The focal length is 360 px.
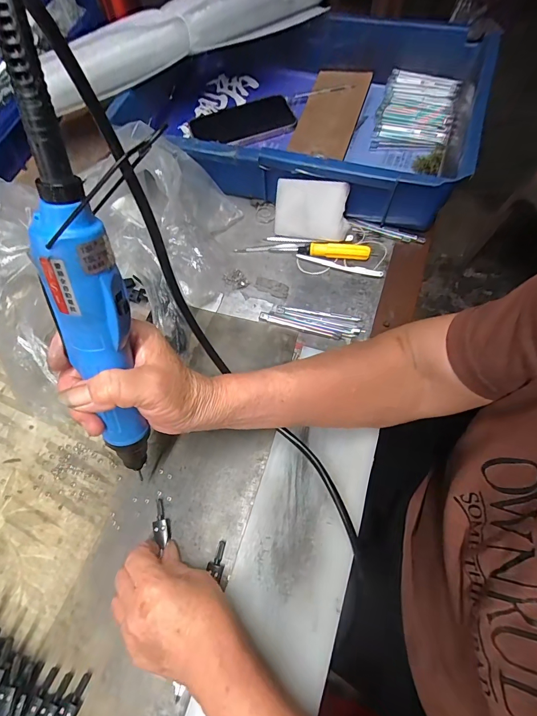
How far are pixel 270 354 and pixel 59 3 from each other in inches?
22.83

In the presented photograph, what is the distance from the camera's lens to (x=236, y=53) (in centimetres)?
50.6

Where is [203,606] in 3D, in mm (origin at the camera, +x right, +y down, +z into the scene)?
(-47, 179, 245)

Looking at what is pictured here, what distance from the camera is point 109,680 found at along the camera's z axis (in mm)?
267

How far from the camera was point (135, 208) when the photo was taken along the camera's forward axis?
45.4cm

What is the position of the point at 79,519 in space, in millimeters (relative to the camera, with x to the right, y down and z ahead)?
(-179, 154, 322)

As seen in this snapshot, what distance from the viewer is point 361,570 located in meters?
0.45

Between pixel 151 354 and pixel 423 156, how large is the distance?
0.45m

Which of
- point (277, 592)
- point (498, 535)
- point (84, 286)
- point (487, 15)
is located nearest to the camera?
point (84, 286)

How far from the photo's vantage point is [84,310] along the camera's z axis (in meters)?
0.18

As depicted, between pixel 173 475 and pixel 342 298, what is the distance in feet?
0.86

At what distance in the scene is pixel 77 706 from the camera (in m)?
0.26

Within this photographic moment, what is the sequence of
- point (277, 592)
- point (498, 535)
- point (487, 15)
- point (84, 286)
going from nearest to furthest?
point (84, 286)
point (498, 535)
point (277, 592)
point (487, 15)

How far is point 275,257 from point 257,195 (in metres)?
0.09

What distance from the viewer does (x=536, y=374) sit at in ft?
0.76

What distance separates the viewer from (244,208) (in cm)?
46.5

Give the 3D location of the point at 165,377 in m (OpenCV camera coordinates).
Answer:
(-0.066, 0.013, 0.222)

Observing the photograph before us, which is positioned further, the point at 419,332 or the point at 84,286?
the point at 419,332

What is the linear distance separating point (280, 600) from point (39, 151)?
33.1 centimetres

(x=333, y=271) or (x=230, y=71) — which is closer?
(x=333, y=271)

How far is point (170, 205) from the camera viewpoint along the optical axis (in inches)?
15.17

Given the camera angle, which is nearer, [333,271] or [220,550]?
[220,550]

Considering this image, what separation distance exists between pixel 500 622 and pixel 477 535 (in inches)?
2.07
